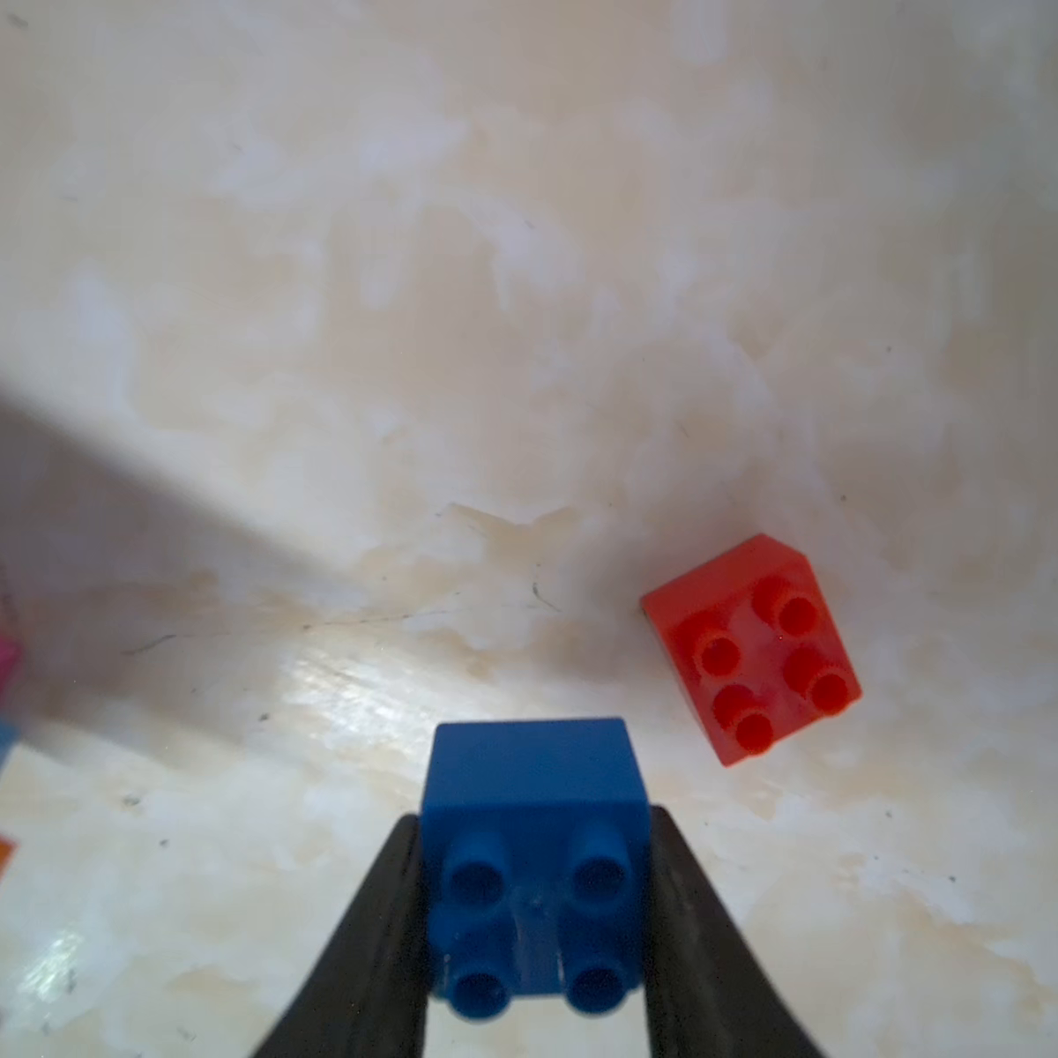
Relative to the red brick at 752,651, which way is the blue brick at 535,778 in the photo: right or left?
left
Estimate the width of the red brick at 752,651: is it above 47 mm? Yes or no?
No.
